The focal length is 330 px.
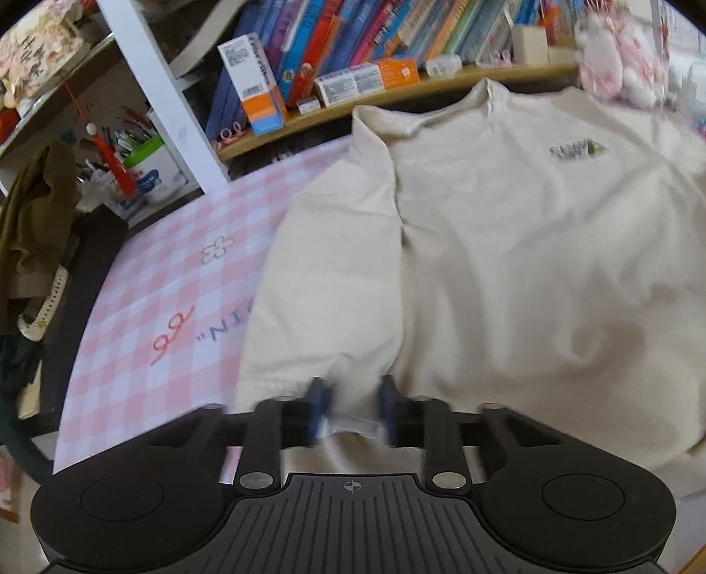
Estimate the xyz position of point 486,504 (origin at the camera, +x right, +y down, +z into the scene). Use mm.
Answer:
(25, 38, 51)

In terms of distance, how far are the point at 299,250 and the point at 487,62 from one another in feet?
1.571

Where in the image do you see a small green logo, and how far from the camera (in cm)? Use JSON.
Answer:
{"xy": [578, 149], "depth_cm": 25.8}

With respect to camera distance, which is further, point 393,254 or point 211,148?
point 211,148

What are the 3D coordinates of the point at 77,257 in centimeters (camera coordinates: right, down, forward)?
(-37.7, -6.6, 33.0)

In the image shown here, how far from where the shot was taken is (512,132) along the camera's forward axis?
30.3cm

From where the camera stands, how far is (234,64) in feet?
1.000

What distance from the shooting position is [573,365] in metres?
0.143

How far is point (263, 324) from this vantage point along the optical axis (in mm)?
177

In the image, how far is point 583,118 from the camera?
0.983ft

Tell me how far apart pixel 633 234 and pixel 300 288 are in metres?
0.246

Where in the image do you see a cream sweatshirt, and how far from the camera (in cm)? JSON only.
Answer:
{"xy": [507, 264], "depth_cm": 19.7}

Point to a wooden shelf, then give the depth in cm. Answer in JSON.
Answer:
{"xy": [398, 92], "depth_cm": 38.2}

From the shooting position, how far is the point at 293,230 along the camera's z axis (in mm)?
221

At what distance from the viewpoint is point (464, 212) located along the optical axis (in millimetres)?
238

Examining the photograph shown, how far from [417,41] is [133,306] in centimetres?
53.2

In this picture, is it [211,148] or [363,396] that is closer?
[363,396]

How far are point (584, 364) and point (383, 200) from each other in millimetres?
180

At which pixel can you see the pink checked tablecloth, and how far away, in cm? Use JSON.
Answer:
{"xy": [167, 274], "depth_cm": 30.9}

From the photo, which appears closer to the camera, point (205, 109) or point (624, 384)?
point (624, 384)

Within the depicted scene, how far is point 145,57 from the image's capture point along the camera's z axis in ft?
0.818

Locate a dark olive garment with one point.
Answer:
(31, 212)
